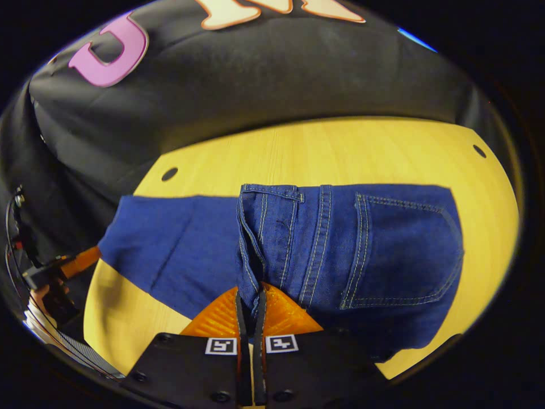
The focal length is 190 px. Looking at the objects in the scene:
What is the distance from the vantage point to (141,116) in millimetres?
271

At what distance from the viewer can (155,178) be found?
368 mm

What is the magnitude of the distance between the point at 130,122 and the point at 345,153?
0.450m

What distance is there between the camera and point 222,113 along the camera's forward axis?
0.299 meters

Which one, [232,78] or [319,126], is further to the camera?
[319,126]

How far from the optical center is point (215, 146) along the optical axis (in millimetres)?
365

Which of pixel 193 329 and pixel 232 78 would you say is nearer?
pixel 193 329

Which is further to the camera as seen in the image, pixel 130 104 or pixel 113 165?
pixel 113 165

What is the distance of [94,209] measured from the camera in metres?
0.489

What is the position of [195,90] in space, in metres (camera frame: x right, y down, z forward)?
(-0.127, -0.232, 0.240)

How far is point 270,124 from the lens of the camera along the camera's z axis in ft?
1.109

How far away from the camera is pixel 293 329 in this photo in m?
0.076

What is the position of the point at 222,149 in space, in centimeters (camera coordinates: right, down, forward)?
(-9.9, -12.9, 35.0)

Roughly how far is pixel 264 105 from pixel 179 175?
0.233m

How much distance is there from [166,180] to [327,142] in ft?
1.119

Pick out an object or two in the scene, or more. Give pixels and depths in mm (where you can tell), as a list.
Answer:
- jeans (351, 250)
- table (294, 147): 306 mm

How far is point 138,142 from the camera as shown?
33.4cm

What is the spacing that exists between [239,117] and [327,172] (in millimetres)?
202
